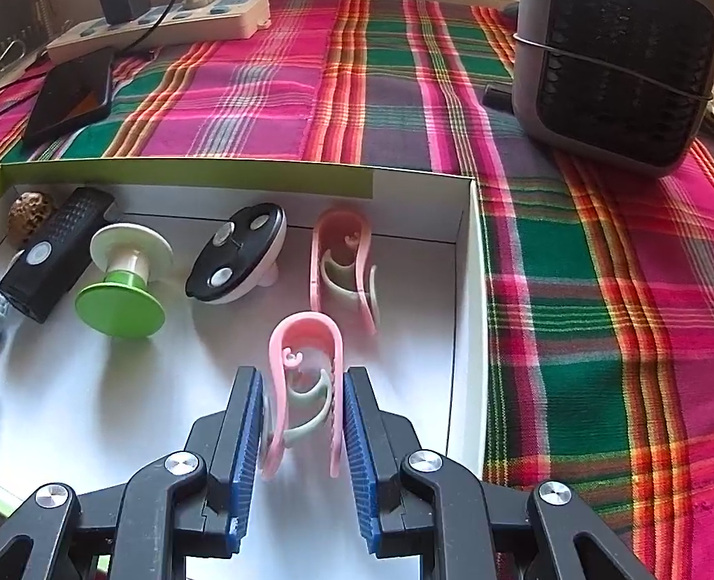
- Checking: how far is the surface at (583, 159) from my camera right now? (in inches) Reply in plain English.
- The distance between the lens and the surface at (583, 159) is 8.6 in.
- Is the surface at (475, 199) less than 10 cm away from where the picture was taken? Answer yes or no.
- No
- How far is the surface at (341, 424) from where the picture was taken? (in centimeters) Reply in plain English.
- From where the picture was taken, the surface at (341, 424) is about 11.4 cm away.
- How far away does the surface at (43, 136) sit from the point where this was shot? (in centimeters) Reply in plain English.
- The distance from the camera to the surface at (43, 136) is 23.9 cm.
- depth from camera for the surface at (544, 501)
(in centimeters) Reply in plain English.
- Looking through the camera, the surface at (544, 501) is about 6.9 cm away.
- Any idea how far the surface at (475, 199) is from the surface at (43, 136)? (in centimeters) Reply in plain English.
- In the real scene, the surface at (475, 199) and the surface at (43, 136) are separated by 29.6 cm, point to point.
